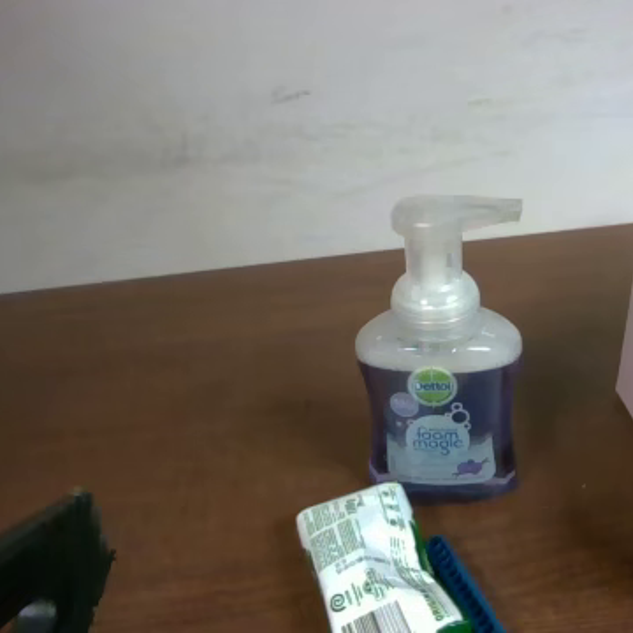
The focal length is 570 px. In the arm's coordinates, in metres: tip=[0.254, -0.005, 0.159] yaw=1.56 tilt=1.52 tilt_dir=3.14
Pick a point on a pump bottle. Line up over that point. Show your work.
Pump bottle: at (440, 343)
Where the gripper would land: below the image
Offset right in the image ≈ 0.020 m
Offset up in the image ≈ 0.158 m
Image right, in the arm's axes = (cos(yaw), sin(yaw)) = (cos(1.56), sin(1.56)) = (0.011, 1.000)
Image up, in the arm's axes = (-sin(yaw), cos(yaw)) = (-1.000, 0.011)
Move = offset right × image right + offset up × image up = 0.020 × (0.011, 1.000) + 0.158 × (-1.000, 0.011) = (-0.158, 0.022) m
Target = tip + move = (0.254, -0.005) + (-0.158, 0.022) = (0.096, 0.017) m
Distance to move = √((-0.158)² + 0.022²) = 0.160 m
Lined up to begin with (within 0.02 m)? 0.160 ≥ 0.02, so no
